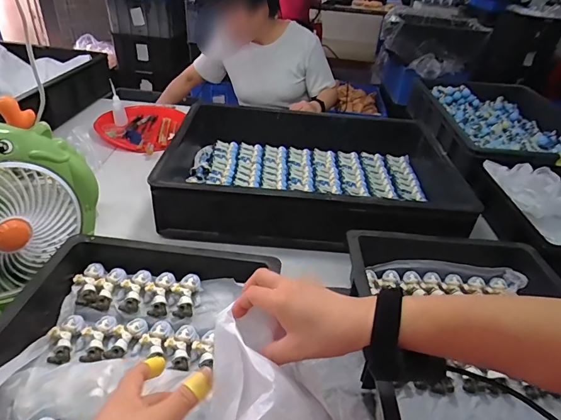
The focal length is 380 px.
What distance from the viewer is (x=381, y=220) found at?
25.33 inches

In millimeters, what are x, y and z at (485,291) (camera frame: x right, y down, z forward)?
(319, 127, 592)

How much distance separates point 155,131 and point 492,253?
0.832m

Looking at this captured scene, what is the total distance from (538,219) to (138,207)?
0.773 meters

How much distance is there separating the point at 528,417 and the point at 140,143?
0.918 m

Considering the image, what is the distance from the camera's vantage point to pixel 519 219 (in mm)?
634

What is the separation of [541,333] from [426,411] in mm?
235

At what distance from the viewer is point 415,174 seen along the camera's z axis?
0.875 m

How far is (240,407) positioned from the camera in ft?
1.109

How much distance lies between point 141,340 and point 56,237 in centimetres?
24.1

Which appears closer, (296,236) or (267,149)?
(296,236)

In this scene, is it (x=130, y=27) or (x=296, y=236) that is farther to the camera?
(x=130, y=27)

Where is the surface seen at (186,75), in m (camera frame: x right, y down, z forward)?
(-0.341, -0.485, 1.376)

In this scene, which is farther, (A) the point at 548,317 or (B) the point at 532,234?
(B) the point at 532,234

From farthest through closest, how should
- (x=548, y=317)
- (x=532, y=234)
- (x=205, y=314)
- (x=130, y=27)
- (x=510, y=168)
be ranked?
(x=130, y=27), (x=510, y=168), (x=532, y=234), (x=205, y=314), (x=548, y=317)

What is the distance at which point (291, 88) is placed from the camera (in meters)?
1.239

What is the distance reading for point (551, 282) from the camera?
1.731ft

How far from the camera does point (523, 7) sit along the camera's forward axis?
5.004 feet

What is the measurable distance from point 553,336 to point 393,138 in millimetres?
682

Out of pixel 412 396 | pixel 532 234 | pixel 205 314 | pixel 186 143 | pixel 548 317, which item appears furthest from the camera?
pixel 186 143

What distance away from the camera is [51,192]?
61.5 cm

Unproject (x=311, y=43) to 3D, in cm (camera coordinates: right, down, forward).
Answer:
(9.4, -51.0, 116.4)

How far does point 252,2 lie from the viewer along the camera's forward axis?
1104mm
